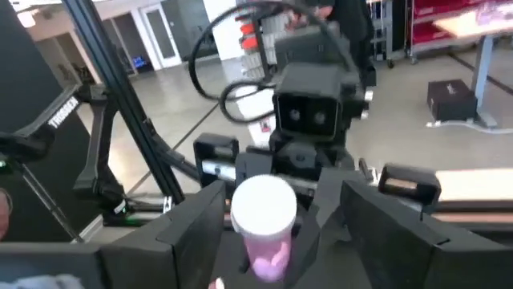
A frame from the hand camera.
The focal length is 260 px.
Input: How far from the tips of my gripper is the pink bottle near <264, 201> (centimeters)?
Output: Roughly 1.0 centimeters.
